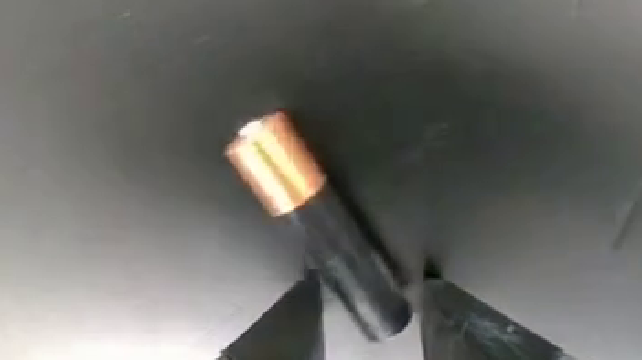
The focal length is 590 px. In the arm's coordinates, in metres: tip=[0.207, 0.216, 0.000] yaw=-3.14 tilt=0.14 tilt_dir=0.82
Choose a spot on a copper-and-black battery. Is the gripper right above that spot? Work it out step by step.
Copper-and-black battery: at (317, 231)
Spot straight below the gripper: (367, 308)
Gap right in the image ≈ -0.010 m
Gap up in the image ≈ 0.016 m
Image right, in the arm's axes = (cos(yaw), sin(yaw)) = (cos(-3.14), sin(-3.14)) = (-1.000, -0.002)
Image up, in the arm's axes = (-sin(yaw), cos(yaw)) = (0.002, -1.000)
Move = gap right · image right + gap up · image up = -0.010 · (-1.000, -0.002) + 0.016 · (0.002, -1.000) = (0.010, -0.016) m
New position = tip + move = (0.207, 0.216) + (0.010, -0.016) = (0.217, 0.200) m
Length of the move = √(0.010² + (-0.016)²) = 0.019 m
Lined up (within 0.02 m)? 0.019 < 0.02, so yes
